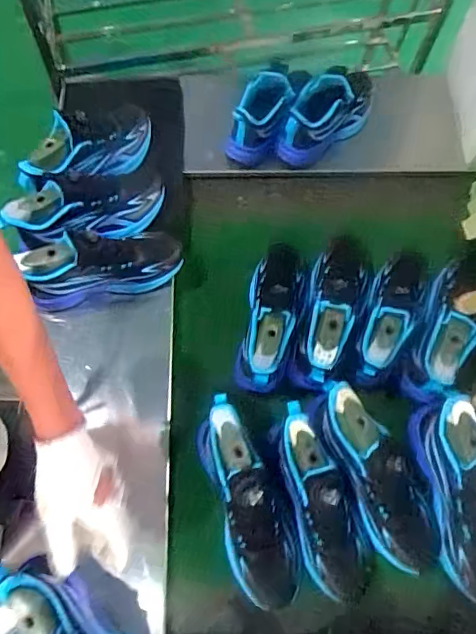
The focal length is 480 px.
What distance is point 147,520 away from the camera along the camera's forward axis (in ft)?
2.285

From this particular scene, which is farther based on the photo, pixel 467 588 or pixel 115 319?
pixel 115 319

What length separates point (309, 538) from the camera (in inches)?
25.24

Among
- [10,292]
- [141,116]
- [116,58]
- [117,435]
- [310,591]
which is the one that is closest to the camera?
[10,292]

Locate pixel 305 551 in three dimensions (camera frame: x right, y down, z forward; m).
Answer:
(0.094, 0.324, 0.646)

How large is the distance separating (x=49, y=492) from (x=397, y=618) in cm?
51.8

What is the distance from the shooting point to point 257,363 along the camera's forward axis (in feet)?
2.276

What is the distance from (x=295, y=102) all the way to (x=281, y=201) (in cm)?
16.9

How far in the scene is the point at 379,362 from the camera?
0.695 m

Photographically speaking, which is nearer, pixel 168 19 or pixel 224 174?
pixel 224 174

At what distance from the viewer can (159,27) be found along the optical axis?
128.9 centimetres

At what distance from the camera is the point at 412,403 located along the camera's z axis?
733mm

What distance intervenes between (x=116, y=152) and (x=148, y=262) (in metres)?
0.239

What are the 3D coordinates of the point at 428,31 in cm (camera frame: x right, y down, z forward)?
(51.7, -77.6, 139.6)

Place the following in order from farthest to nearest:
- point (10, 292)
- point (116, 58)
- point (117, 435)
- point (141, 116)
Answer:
point (116, 58), point (141, 116), point (117, 435), point (10, 292)

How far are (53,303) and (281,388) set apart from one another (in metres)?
0.392

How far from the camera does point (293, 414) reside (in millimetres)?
656

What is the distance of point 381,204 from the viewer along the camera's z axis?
3.071 feet

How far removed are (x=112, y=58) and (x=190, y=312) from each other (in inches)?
32.38

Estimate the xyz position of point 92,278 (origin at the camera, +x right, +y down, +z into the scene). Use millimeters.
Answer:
(-226, -58, 734)

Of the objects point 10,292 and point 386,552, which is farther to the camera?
point 386,552

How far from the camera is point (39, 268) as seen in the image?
0.692 metres

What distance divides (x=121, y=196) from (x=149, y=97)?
26.6 cm
